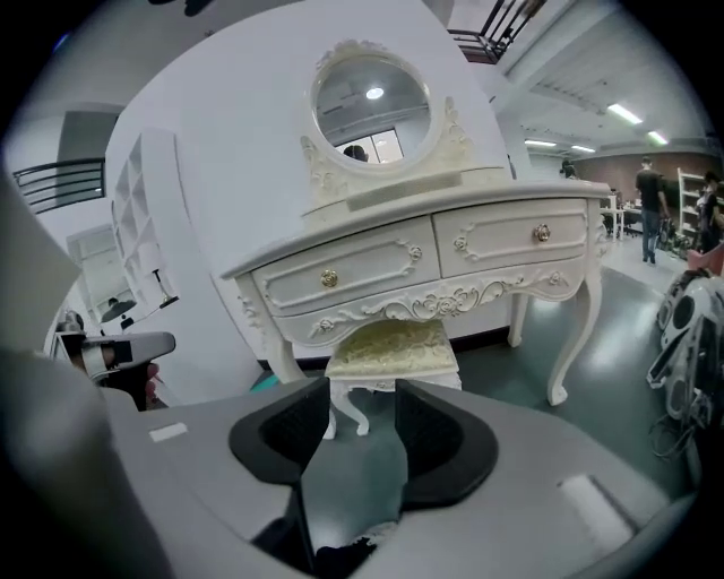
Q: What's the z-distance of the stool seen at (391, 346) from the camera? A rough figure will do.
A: 43 centimetres
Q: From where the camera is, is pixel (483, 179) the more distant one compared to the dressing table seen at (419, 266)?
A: yep
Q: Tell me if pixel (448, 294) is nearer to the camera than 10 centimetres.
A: nope
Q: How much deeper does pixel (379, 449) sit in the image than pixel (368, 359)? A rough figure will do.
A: 9 centimetres
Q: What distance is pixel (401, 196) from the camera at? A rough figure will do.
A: 49 centimetres
